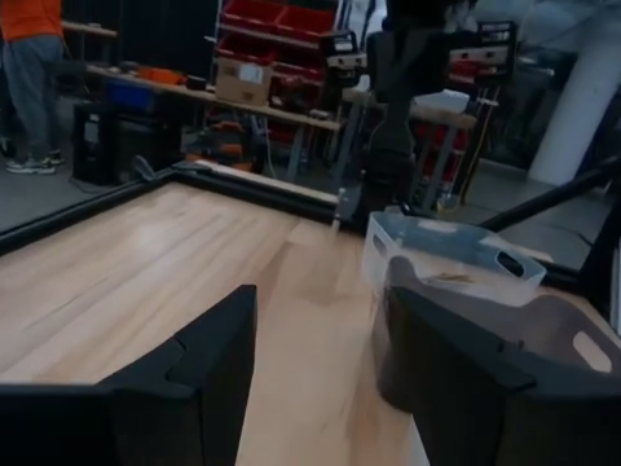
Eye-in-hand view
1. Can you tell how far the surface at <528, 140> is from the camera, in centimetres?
469.8 cm
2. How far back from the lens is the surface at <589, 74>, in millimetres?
4425 mm
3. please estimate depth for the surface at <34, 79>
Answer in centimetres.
262.3 cm
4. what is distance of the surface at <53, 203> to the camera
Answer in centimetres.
250.9 cm
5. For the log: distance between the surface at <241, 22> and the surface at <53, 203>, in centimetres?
215.7 cm
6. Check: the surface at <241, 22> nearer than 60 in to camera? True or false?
false
